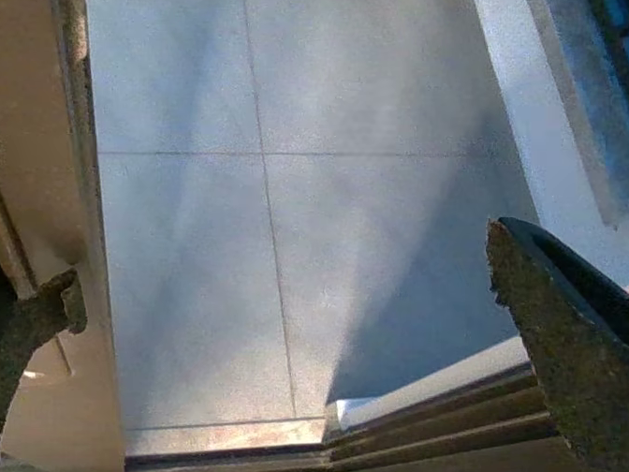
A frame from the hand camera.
**Looking at this photo, what's the depth of the tiled balcony floor seen at (272,160)?
Options: 2.9 m | 1.4 m | 0.7 m | 0.3 m**
1.4 m

**Looking at this photo, what's the depth of the spot at (615,43)?
Options: 0.2 m | 0.4 m | 0.7 m | 1.4 m**
1.4 m

**Looking at this photo, what's the depth of the spot at (348,337)?
Options: 2.3 m | 1.3 m | 4.0 m**
1.3 m

**Looking at this photo, what's the depth of the spot at (280,313)?
Options: 3.0 m | 1.3 m | 2.0 m**
1.3 m

